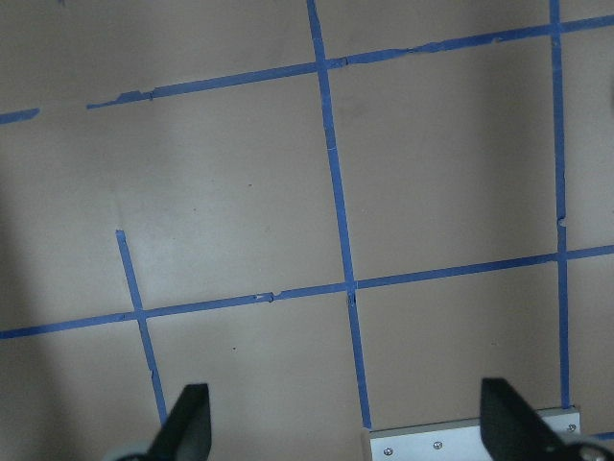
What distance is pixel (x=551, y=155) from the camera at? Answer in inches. Its depth is about 18.8 inches.
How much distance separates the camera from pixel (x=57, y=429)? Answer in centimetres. I'd estimate 56.1 centimetres.
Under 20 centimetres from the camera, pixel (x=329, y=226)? no
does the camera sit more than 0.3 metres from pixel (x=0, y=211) yes
